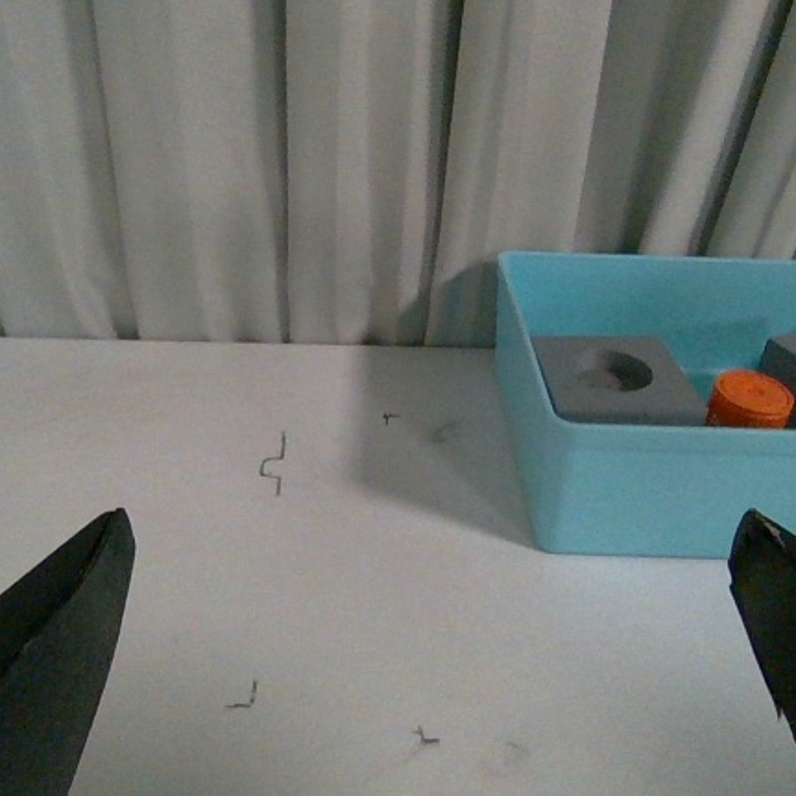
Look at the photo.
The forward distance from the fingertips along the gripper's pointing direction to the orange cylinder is 11.8 in.
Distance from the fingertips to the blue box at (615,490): 13.4 in.
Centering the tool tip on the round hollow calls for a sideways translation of 6.4 in right.
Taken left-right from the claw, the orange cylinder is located 9.2 in right.
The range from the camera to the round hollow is 19.5 in.
